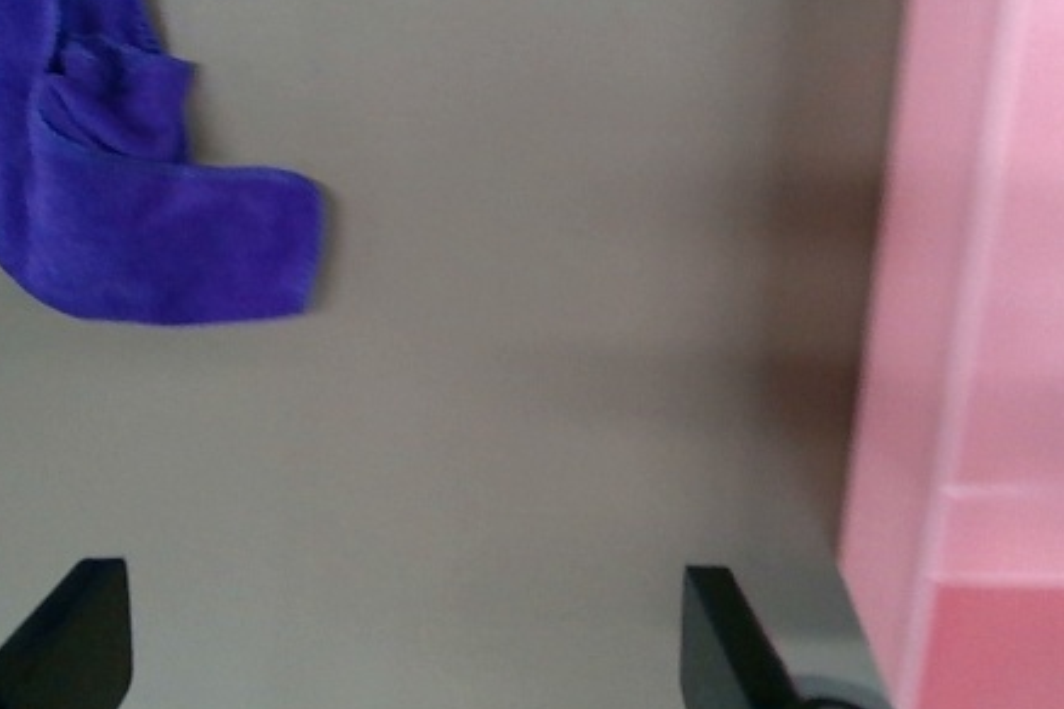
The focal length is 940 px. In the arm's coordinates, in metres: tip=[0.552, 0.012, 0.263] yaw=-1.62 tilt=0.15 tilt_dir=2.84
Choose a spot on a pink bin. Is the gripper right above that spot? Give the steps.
Pink bin: pixel (1045, 552)
Going straight down, the gripper lands at: (468, 223)
Offset right in the picture ≈ 0.282 m
Offset up in the picture ≈ -0.166 m
Picture right, in the arm's axes = (cos(yaw), sin(yaw)) = (cos(-1.62), sin(-1.62)) = (-0.049, -0.999)
Picture up, in the arm's axes = (-sin(yaw), cos(yaw)) = (0.999, -0.049)
Move = offset right × picture right + offset up × picture up = 0.282 × (-0.049, -0.999) + (-0.166) × (0.999, -0.049) = (-0.180, -0.274) m
Goal = tip + move = (0.552, 0.012) + (-0.180, -0.274) = (0.372, -0.262) m
Distance to move = √((-0.180)² + (-0.274)²) = 0.328 m
Lined up (within 0.02 m)? 0.328 ≥ 0.02, so no
